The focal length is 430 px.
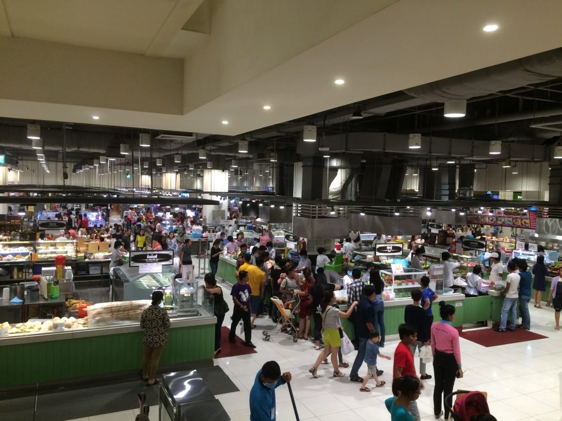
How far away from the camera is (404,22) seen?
6.51 ft

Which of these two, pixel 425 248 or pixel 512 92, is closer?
pixel 512 92

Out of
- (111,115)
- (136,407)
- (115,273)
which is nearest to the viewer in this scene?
(111,115)

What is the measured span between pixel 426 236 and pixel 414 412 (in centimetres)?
1812

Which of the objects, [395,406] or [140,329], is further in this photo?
[140,329]

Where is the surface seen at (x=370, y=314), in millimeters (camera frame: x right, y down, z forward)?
(1455, 1697, 7066)

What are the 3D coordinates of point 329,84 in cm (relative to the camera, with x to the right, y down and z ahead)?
(36, -93, 318)

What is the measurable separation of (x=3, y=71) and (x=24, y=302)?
5.46 metres

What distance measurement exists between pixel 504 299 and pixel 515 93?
5.09 m

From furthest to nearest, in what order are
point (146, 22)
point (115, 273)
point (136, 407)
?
point (115, 273) → point (136, 407) → point (146, 22)

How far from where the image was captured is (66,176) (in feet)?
29.7

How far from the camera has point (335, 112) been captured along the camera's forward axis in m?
8.70

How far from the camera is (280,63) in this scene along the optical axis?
266 centimetres

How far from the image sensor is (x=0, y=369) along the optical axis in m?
6.15

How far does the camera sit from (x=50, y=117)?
4.77m

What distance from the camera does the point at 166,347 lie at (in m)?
7.20

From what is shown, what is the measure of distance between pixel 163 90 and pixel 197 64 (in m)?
0.59

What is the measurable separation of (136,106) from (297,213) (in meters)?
9.15

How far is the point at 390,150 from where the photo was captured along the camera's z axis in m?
9.94

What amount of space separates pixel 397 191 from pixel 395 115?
10.4ft

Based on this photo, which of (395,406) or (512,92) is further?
(512,92)

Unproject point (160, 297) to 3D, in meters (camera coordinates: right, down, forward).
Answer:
(-1.85, 1.34, 6.66)

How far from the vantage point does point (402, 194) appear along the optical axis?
18.3 metres
